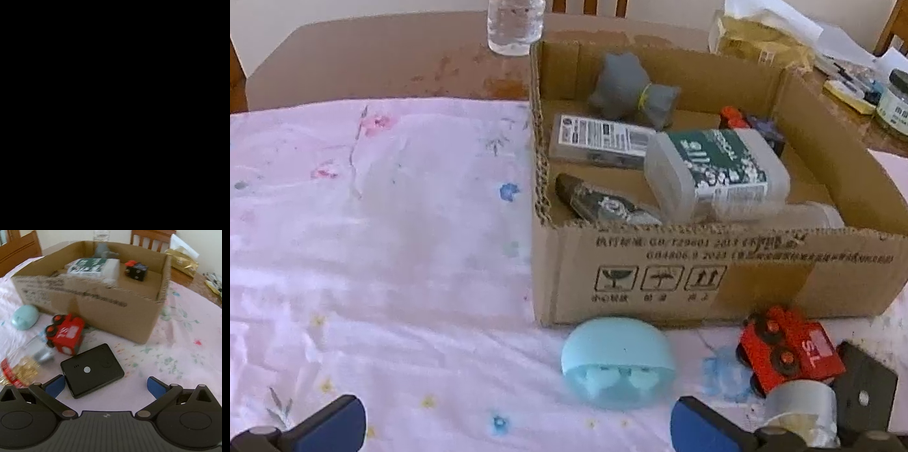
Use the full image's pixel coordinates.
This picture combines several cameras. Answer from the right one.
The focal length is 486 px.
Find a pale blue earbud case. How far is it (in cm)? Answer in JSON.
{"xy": [618, 363], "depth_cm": 23.2}
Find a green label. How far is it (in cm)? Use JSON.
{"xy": [715, 172], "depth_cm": 27.5}
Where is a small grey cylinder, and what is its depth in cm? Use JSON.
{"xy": [799, 409], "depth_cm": 19.6}
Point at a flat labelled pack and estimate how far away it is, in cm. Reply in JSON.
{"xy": [599, 140], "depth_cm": 34.8}
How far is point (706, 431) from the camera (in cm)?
11.3
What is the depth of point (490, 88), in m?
0.453
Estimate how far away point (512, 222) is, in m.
0.324
